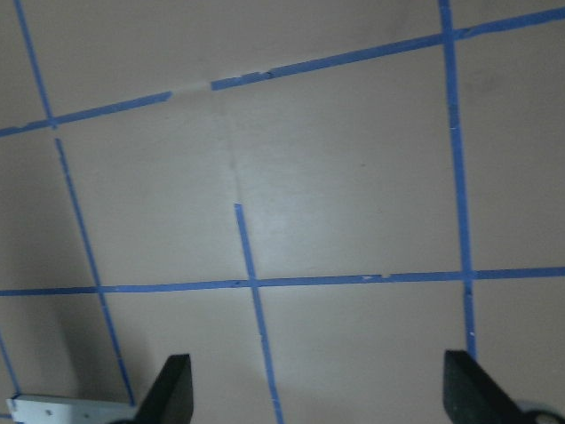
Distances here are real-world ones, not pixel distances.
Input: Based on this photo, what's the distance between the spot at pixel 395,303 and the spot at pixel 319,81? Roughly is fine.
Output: 259 millimetres
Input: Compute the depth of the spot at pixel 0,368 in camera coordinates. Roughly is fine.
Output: 709 millimetres
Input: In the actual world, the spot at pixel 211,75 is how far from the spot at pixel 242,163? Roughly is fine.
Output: 103 millimetres
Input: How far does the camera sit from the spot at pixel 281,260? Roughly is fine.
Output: 498 millimetres
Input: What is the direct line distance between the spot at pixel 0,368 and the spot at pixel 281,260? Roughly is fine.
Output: 570 millimetres
